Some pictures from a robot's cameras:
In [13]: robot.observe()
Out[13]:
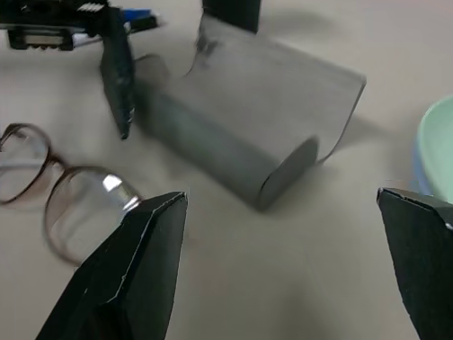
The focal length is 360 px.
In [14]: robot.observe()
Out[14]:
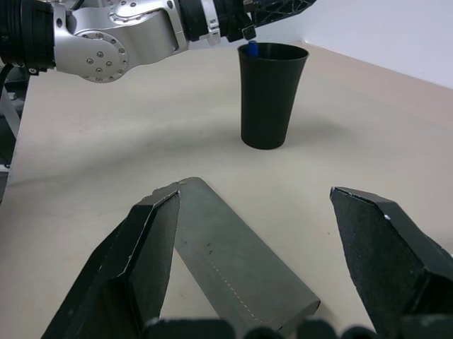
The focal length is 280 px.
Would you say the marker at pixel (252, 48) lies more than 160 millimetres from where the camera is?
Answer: yes
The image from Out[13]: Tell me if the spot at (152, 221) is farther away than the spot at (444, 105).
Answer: no
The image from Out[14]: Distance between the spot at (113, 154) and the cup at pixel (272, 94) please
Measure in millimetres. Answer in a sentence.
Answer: The straight-line distance between the spot at (113, 154) and the cup at pixel (272, 94) is 201 millimetres.
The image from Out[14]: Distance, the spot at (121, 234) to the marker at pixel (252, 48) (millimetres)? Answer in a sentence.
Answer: Going straight from the spot at (121, 234) to the marker at pixel (252, 48) covers 303 millimetres.
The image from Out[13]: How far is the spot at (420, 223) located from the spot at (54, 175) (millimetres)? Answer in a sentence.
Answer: The vector from the spot at (420, 223) to the spot at (54, 175) has a length of 197 millimetres.
